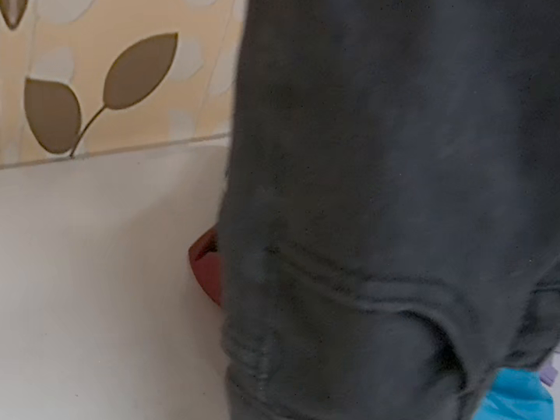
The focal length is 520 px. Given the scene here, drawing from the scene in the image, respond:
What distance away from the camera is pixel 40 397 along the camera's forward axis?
1.075 ft

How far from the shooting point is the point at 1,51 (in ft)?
1.618

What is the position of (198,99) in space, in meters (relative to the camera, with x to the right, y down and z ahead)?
(-0.114, -0.137, 0.719)

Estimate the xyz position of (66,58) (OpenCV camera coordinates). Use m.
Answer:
(-0.232, -0.157, 0.550)

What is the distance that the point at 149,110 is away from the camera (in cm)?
66.8

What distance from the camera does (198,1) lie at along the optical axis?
2.110 ft

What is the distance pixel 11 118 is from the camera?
53.3cm

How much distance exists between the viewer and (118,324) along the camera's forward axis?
16.23 inches

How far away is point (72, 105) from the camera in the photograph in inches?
22.98

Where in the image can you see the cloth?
(423, 134)

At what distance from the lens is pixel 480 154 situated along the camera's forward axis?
185 millimetres
